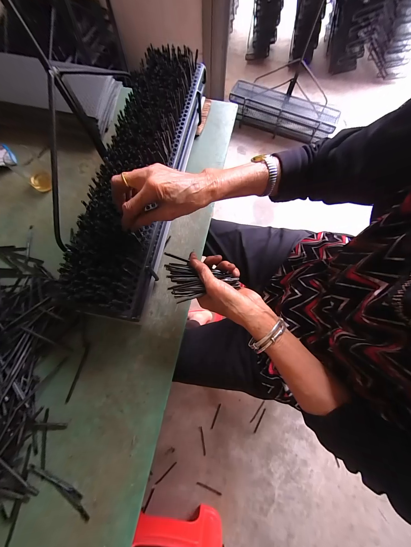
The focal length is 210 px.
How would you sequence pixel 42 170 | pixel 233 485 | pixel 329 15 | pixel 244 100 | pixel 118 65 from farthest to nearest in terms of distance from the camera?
pixel 329 15
pixel 244 100
pixel 118 65
pixel 233 485
pixel 42 170

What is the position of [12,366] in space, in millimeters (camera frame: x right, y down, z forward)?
(-354, 170, 380)

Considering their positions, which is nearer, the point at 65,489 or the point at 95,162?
the point at 65,489

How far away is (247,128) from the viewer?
1.36m

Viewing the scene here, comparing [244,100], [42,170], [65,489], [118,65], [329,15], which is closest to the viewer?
[65,489]

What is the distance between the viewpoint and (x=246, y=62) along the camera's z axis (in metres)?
1.62

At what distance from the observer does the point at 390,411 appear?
0.712ft

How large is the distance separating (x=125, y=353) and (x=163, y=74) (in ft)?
1.88

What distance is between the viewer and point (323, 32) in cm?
156.0

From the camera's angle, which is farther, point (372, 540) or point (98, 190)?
point (372, 540)

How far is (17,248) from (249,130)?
1443 mm

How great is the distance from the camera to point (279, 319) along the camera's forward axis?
295 millimetres

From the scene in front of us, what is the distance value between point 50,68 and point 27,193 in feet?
1.11

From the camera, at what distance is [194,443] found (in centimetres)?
85.7

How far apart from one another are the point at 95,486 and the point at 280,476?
832 mm

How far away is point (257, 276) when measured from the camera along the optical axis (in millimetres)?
507

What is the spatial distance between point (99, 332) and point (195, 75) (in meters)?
0.61

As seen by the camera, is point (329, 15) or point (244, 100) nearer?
point (244, 100)

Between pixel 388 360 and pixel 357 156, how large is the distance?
0.24 meters

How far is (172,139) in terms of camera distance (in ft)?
1.40

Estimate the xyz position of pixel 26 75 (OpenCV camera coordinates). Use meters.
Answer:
(-0.484, -0.536, 0.560)

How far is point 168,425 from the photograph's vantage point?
2.812ft

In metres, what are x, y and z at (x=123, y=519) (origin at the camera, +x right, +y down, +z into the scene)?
(-0.131, 0.397, 0.334)
